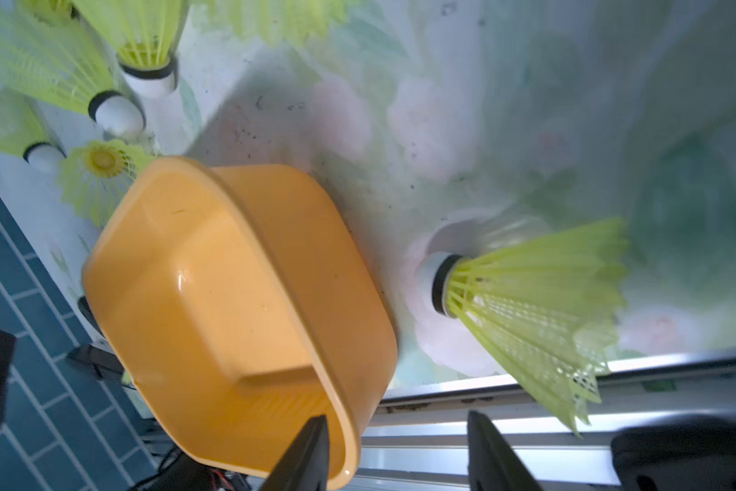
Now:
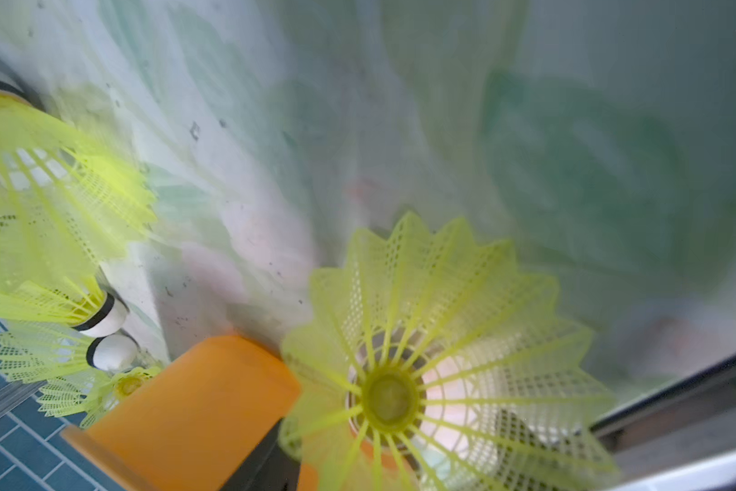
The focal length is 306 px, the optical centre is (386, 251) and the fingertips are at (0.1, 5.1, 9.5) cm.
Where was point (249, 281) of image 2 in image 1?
[375, 145]
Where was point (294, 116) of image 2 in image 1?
[548, 62]
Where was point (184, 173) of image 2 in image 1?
[399, 27]
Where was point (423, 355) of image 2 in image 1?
[496, 276]
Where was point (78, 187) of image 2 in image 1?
out of view
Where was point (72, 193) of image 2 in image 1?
out of view
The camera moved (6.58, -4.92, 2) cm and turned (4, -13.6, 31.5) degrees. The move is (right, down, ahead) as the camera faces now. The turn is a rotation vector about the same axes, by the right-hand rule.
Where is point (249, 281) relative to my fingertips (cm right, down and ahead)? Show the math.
Same point in image 1: (375, 145)
Lens distortion: small
With the camera's turn undone = (375, 145) rotated by (-4, 13.6, -31.5) degrees = (397, 169)
Parallax in x = 397 - 249 = 148 px
Pixels from centre = 397 - 386 = 11 px
Depth = (focal length * move right - pixels from centre * move ahead) / parallax = (306 * 6.58 - 11 * 2) / 148 = (2013.48 - 22) / 148 = 1991.48 / 148 = 13.5 cm
Right of the camera = (x - centre x) * depth / focal length = (249 - 386) * 13.5 / 306 = -6.0 cm
Down from the camera = (y - centre y) * depth / focal length = (281 - 251) * 13.5 / 306 = 1.3 cm
From the fingertips = (right, down, depth) - fingertips = (-6.0, 1.3, 13.5) - (0.1, 5.1, 9.5) = (-6.1, -3.8, 4.0) cm
If I closed now, would that point be between the fingertips? no
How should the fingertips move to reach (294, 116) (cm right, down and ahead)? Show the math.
Same point in image 1: (548, 62)
Lens distortion: small
With the camera's turn undone = (548, 62) rotated by (-4, 13.6, -31.5) degrees = (505, -9)
Parallax in x = 505 - 294 = 211 px
Pixels from centre = 505 - 386 = 119 px
Depth = (focal length * move right - pixels from centre * move ahead) / parallax = (306 * 6.58 - 119 * 2) / 211 = (2013.48 - 238) / 211 = 1775.48 / 211 = 8.4 cm
Right of the camera ≈ -2.5 cm
Down from the camera ≈ -3.5 cm
From the fingertips = (right, down, depth) - fingertips = (-2.5, -3.5, 8.4) - (0.1, 5.1, 9.5) = (-2.6, -8.6, -1.1) cm
If I closed now, would that point be between the fingertips? no
